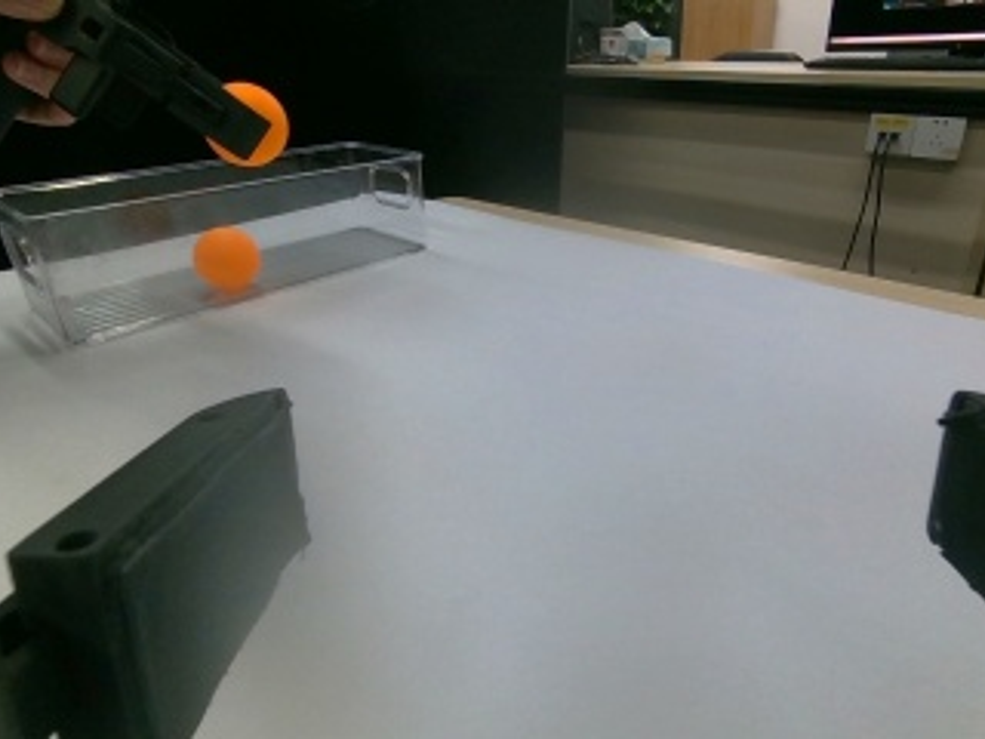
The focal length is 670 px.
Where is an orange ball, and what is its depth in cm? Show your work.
Pixel: (226, 254)
Endpoints: (227, 229), (227, 290)
Apparent span = 290 - 229 = 61 px
Actual span: about 3.8 cm
Depth = focal length * actual span / apparent span = 670 * 3.8 / 61 = 41.7 cm
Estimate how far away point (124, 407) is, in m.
0.31
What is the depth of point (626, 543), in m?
0.22
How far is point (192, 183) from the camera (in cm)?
45.3
